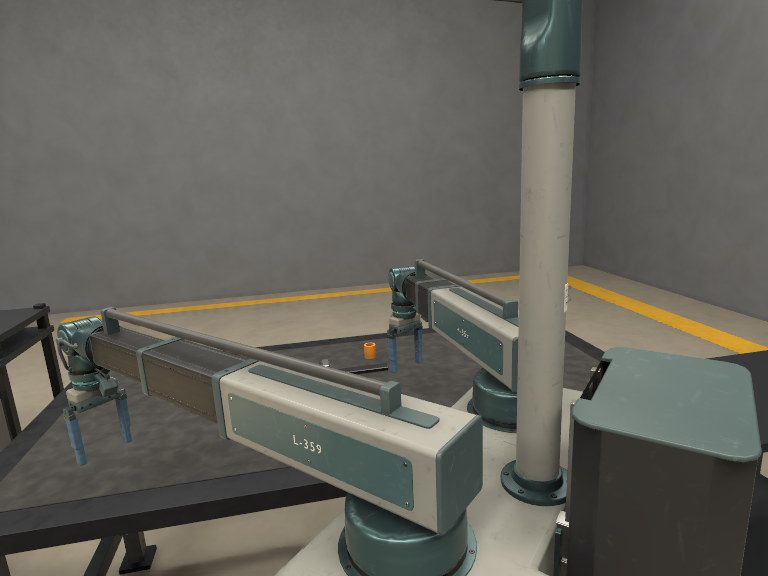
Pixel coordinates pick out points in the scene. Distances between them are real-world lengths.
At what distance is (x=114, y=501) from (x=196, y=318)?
475.8 centimetres

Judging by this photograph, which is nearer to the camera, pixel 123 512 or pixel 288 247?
pixel 123 512

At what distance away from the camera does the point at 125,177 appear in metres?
5.928

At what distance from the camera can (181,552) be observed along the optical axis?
2134 millimetres

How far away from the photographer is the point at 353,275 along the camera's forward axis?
22.206ft

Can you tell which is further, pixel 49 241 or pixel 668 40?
pixel 49 241

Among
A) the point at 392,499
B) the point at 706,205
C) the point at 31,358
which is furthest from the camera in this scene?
the point at 706,205

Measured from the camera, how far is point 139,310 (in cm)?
608.1

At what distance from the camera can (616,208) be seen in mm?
6585

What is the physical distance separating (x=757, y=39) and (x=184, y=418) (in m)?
5.651

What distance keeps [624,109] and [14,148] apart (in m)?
7.338

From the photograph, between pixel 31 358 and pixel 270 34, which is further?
pixel 270 34

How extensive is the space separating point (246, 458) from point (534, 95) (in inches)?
43.60

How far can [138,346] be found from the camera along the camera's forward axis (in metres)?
0.784

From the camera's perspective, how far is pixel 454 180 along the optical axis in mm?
6753

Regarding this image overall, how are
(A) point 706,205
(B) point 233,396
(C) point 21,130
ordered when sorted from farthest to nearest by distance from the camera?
(C) point 21,130 → (A) point 706,205 → (B) point 233,396

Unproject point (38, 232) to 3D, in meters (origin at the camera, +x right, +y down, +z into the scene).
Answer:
(-4.120, -0.662, 5.873)

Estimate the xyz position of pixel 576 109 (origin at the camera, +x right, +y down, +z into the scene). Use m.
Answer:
(2.687, -2.492, 6.876)

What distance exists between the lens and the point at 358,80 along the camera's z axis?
20.382ft

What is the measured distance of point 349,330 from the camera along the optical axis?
16.253 ft

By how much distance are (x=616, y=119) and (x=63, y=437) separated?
6902mm

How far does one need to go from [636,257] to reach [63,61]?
7.202 m

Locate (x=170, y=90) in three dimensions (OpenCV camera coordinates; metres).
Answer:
(-2.521, -2.332, 5.816)
